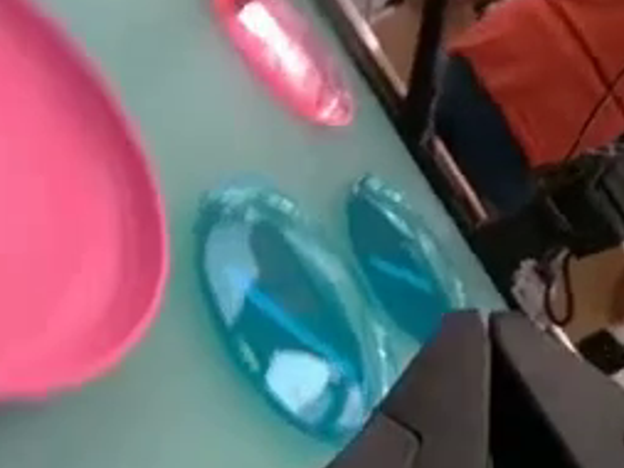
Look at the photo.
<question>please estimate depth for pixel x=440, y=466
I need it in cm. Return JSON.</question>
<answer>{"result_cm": 6.3}</answer>
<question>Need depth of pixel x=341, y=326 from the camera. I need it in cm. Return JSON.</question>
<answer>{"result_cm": 45.7}</answer>
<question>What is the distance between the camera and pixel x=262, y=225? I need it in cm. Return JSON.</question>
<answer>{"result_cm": 44.7}</answer>
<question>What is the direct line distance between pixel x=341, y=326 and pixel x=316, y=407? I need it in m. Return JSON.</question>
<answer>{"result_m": 0.075}</answer>
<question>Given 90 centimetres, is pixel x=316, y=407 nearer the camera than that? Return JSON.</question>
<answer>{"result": true}</answer>
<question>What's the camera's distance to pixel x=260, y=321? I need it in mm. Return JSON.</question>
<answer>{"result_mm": 393}</answer>
